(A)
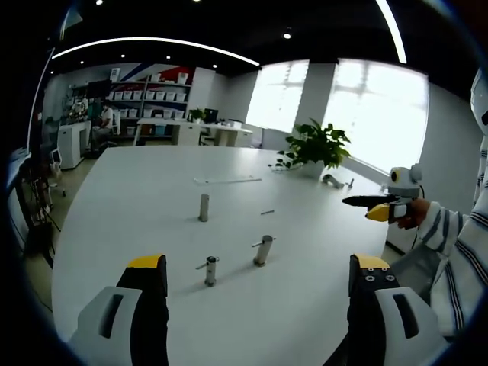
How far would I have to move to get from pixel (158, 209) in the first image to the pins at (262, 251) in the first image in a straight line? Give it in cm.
27.7cm.
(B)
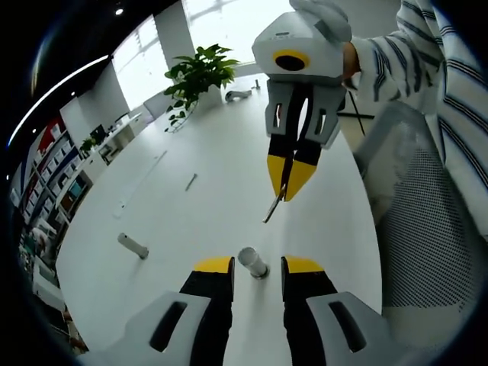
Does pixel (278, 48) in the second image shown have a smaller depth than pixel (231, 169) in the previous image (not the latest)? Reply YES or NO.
YES.
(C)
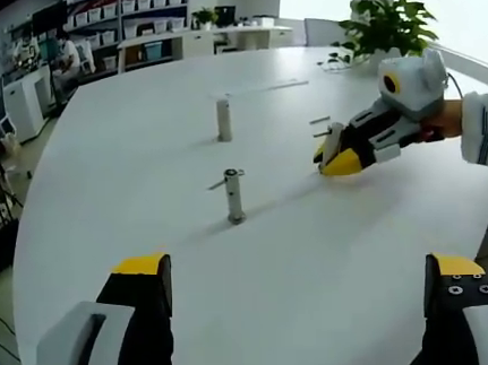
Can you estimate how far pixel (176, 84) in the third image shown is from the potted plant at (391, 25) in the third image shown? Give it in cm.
77.9cm.
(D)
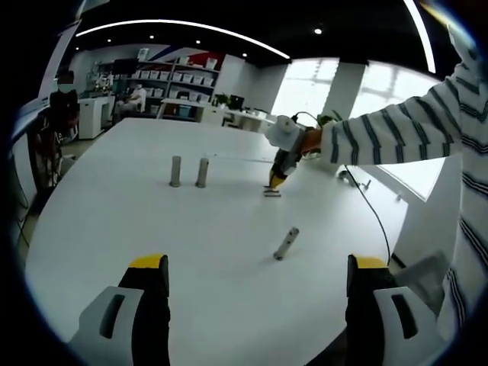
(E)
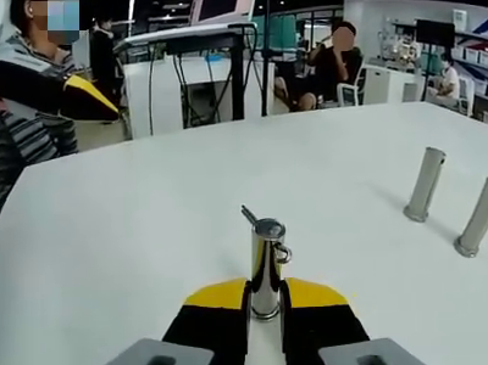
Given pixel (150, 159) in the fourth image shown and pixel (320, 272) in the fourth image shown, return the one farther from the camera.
Pixel (150, 159) in the fourth image shown.
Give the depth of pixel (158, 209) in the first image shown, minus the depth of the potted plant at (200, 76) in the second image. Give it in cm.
-25.3cm.
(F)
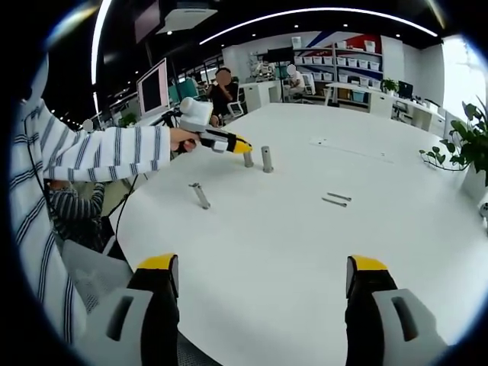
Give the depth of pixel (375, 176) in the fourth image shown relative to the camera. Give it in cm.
189.8cm.
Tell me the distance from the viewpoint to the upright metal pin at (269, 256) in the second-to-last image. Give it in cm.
10.4cm.
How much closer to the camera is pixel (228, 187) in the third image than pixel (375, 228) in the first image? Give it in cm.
28.8cm.
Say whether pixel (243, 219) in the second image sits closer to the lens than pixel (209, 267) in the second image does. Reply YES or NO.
NO.
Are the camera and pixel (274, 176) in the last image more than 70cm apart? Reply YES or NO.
NO.
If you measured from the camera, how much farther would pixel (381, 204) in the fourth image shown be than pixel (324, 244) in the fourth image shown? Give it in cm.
42.4cm.
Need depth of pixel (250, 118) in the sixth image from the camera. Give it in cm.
80.6cm.
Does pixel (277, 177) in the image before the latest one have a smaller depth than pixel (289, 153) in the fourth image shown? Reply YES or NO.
YES.
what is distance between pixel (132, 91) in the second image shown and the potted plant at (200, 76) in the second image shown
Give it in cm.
350.5cm.
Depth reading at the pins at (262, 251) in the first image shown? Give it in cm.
26.8cm.
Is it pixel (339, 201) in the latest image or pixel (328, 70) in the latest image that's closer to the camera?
Pixel (339, 201) in the latest image.
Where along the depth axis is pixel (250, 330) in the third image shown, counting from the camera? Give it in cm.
16.8cm.
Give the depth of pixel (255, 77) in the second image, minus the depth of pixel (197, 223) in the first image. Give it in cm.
95.1cm.
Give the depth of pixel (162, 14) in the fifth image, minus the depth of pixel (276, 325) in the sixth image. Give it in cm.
415.8cm.
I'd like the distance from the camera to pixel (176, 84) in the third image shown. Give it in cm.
66.9cm.
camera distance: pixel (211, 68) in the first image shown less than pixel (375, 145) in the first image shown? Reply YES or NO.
NO.
